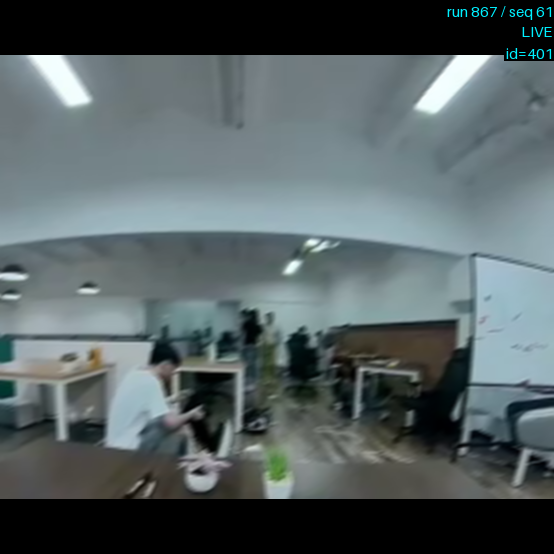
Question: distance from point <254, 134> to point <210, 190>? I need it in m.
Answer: 0.83

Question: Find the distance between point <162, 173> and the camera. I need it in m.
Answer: 3.04

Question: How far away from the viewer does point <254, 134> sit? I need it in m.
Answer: 3.27

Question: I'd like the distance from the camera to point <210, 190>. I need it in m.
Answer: 3.07

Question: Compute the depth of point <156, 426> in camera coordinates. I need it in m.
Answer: 1.53

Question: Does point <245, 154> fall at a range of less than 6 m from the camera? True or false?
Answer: True.

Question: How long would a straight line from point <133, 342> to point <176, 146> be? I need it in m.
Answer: 2.19

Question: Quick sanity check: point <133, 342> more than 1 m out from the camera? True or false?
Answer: True.

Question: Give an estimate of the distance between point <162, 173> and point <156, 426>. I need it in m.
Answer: 2.61

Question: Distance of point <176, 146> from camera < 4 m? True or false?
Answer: True.

